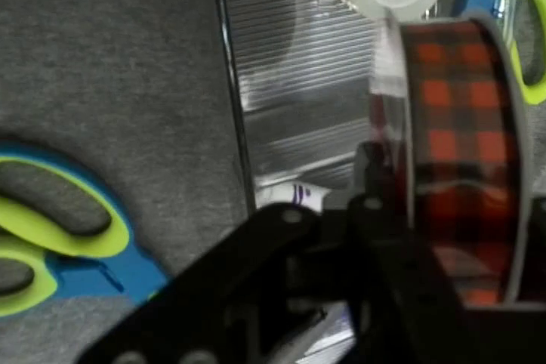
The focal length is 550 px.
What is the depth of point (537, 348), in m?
0.087
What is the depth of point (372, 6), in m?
0.254
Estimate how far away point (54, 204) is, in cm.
24.9
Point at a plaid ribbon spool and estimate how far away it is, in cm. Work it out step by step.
Position in the image: (443, 101)
Endpoints: (392, 169), (521, 159)
Size in the image = sqrt((521 - 392)^2 + (169 - 159)^2) = 129 px
Real size ≈ 3.2 cm
Distance from the camera = focal length * real size / size in the image = 550 * 3.2 / 129 = 13.6 cm
